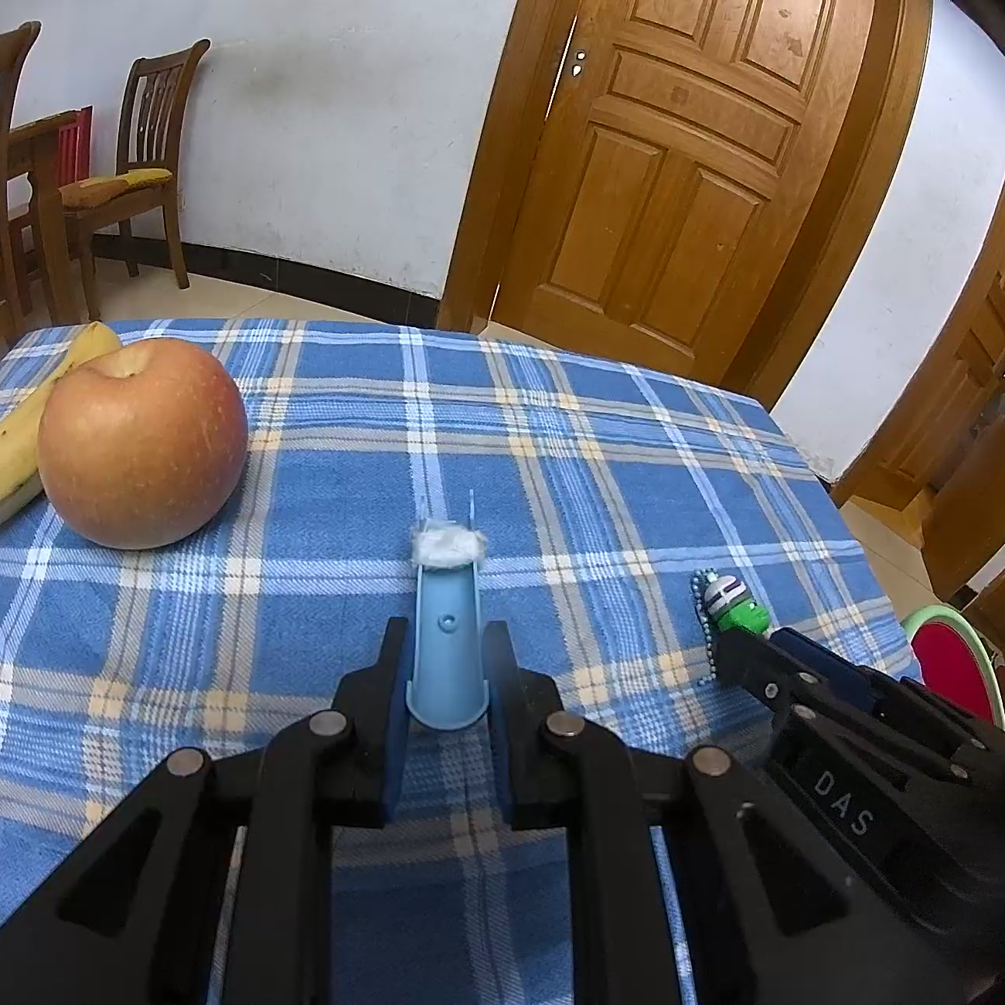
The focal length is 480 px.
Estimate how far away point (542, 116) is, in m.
0.944
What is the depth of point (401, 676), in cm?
9.8
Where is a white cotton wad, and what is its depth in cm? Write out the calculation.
Pixel: (440, 546)
Opposite edges: (412, 544), (485, 544)
Apparent size = 485 - 412 = 73 px
True size ≈ 2.1 cm
Depth = focal length * true size / apparent size = 480 * 2.1 / 73 = 13.8 cm
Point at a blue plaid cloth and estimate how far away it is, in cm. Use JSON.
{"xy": [212, 654], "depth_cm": 12.3}
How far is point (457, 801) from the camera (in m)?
0.110
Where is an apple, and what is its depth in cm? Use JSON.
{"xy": [143, 434], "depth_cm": 10.6}
